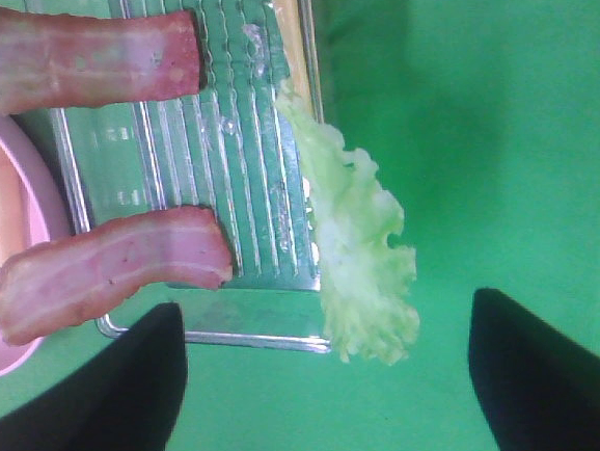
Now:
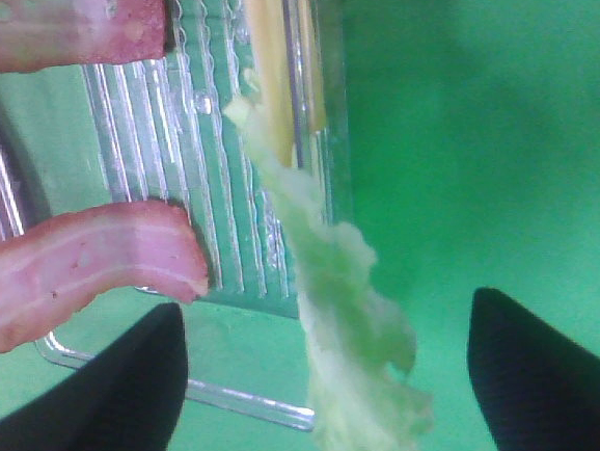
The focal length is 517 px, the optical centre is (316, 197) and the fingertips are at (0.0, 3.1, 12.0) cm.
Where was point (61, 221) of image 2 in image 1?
[116, 224]
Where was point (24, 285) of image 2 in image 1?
[90, 271]
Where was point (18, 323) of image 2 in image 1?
[86, 302]
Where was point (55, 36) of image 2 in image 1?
[114, 81]
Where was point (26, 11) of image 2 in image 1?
[95, 63]
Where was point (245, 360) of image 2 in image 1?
[269, 320]
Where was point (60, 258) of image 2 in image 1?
[115, 253]
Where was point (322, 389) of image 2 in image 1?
[338, 301]
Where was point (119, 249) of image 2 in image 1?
[158, 249]
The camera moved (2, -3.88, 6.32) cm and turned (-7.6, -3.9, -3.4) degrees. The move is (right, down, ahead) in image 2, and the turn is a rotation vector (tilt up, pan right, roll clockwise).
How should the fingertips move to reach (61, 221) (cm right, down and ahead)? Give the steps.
Same point in image 1: (116, 224)
Lens distortion: small
Corrected for the turn = (116, 224) rotated by (7.6, 3.9, 3.4) degrees = (156, 145)
Disparity in x = 156 - 61 = 95 px
Pixels from centre = 156 - 316 = -160 px
Depth = (focal length * move right - pixels from centre * move ahead) / disparity = (517 * 2 - (-160) * 6.32) / 95 = (1034 - (-1011.2)) / 95 = 2045.2 / 95 = 21.5 cm
Right of the camera = (x - centre x) * depth / focal length = (61 - 316) * 21.5 / 517 = -10.6 cm
Down from the camera = (y - centre y) * depth / focal length = (221 - 197) * 21.5 / 517 = 1.0 cm
From the fingertips = (right, down, depth) - fingertips = (-10.6, 1.0, 21.5) - (0.0, 3.1, 12.0) = (-10.6, -2.1, 9.5) cm
If I closed now, would that point be between the fingertips? no
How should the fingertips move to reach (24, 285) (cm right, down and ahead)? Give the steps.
Same point in image 1: (90, 271)
Lens distortion: small
Corrected for the turn = (90, 271) rotated by (7.6, 3.9, 3.4) degrees = (131, 189)
Disparity in x = 131 - 24 = 107 px
Pixels from centre = 131 - 316 = -185 px
Depth = (focal length * move right - pixels from centre * move ahead) / disparity = (517 * 2 - (-185) * 6.32) / 107 = (1034 - (-1169.2)) / 107 = 2203.2 / 107 = 20.6 cm
Right of the camera ≈ -11.5 cm
Down from the camera ≈ 3.4 cm
From the fingertips = (right, down, depth) - fingertips = (-11.5, 3.4, 20.6) - (0.0, 3.1, 12.0) = (-11.5, 0.3, 8.6) cm
If I closed now, would that point be between the fingertips? no
